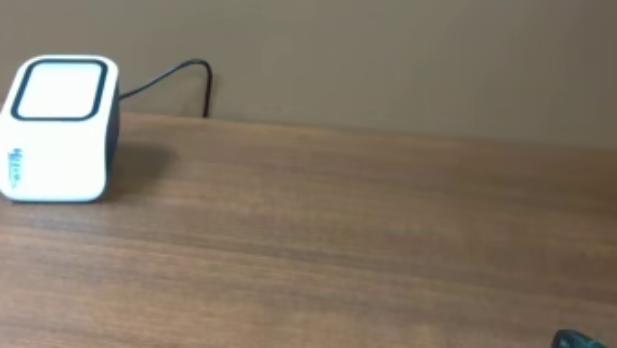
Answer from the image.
Estimate the distance from the camera to the spot at (149, 99). Use a full sentence.
=> By my estimate, the spot at (149, 99) is 63.7cm from the camera.
Estimate the distance from the camera to the spot at (497, 334). Use a full sentence.
=> The z-distance from the camera to the spot at (497, 334) is 38.2cm.
Tell me the distance between the camera and the spot at (531, 250). Use a full sentence.
=> From where the picture was taken, the spot at (531, 250) is about 46.5cm away.
